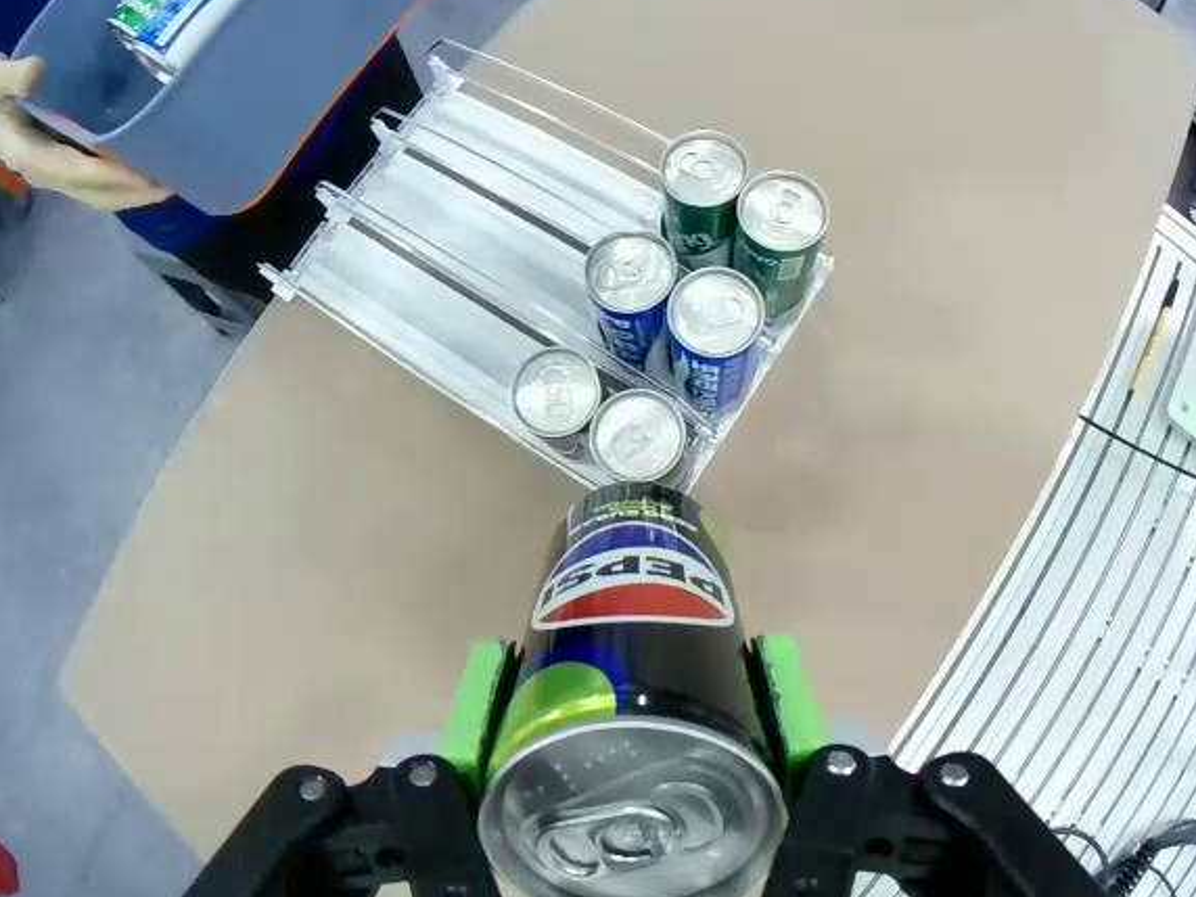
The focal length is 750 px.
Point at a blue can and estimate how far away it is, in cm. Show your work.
Location: (714, 314)
Edges: (672, 342), (755, 342)
Size in the image = 755 − 672 = 83 px
Physical size ≈ 4.4 cm
Distance = focal length × physical size / size in the image = 750 × 4.4 / 83 = 39.8 cm
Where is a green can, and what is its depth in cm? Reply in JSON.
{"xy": [785, 205], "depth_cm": 40.4}
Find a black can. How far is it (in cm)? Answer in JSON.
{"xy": [630, 806], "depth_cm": 10.0}
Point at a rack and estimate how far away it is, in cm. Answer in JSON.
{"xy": [450, 256], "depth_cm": 56.7}
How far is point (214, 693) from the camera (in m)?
0.521
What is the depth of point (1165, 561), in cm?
60.1
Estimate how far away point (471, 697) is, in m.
0.122
